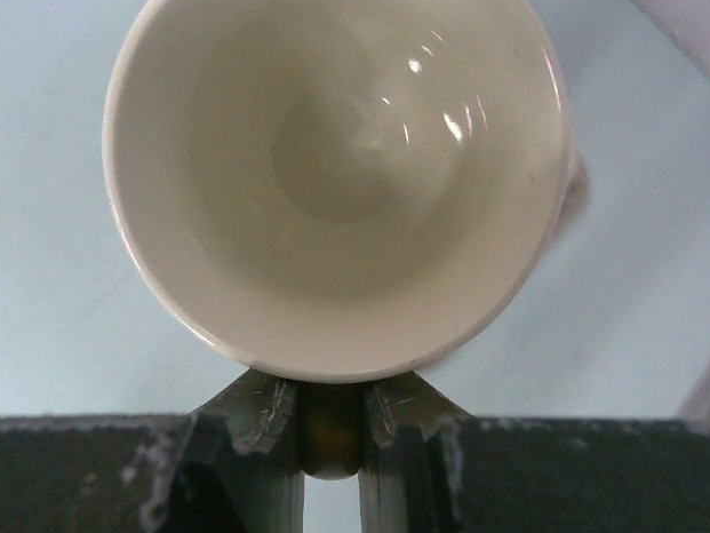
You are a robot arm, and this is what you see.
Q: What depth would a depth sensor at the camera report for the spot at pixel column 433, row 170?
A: The camera is separated from the spot at pixel column 433, row 170 by 12.9cm.
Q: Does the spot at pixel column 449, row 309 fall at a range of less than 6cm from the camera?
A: No
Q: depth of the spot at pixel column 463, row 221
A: The z-distance from the camera to the spot at pixel column 463, row 221 is 11.6cm.
